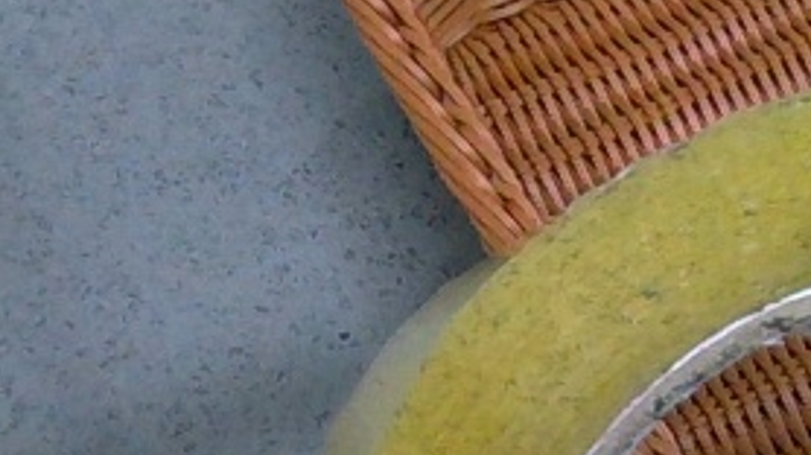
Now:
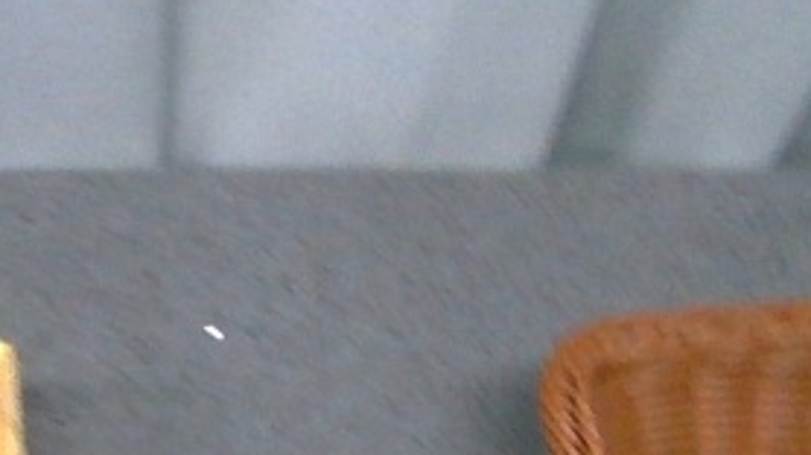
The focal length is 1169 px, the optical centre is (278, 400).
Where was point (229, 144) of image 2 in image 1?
out of view
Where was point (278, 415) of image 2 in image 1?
[65, 73]
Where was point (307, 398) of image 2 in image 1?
[92, 44]
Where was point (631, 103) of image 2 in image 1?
out of view
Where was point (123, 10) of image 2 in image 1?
out of view
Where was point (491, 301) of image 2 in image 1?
out of view
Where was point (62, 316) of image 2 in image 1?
out of view
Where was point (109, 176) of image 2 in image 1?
out of view
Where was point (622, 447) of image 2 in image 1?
out of view
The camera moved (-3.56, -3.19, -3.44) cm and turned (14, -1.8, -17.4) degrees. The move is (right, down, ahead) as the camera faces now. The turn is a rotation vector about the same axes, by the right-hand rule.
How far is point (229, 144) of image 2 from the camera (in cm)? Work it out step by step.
In image 1: out of view, so can't triangulate
Depth by eye: about 48.4 cm
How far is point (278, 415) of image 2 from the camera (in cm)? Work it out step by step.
In image 1: (65, 73)
Lens distortion: small
With the camera's turn undone = (65, 73) rotated by (-14, 1.8, 17.4) degrees = (171, 323)
Shift in x = 171 - 278 = -107 px
Pixels from centre = 171 - 278 = -107 px
Depth = (focal length * move right - pixels from centre * move ahead) / shift = (1169 * (-3.56) - (-107) * (-3.44)) / (-107) = (-4161.64 - 368.08) / (-107) = -4529.72 / (-107) = 42.3 cm
